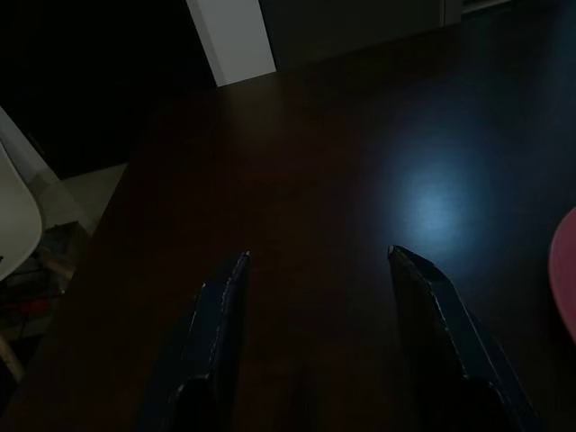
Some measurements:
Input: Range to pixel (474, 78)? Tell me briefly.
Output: Pixel (474, 78) sits about 15.2 inches away.
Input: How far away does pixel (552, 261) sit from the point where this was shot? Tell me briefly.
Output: 7.2 inches, roughly.
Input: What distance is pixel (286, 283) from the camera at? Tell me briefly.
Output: Maybe 9.1 inches.
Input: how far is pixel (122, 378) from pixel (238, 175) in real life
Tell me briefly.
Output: That's roughly 7.6 inches.
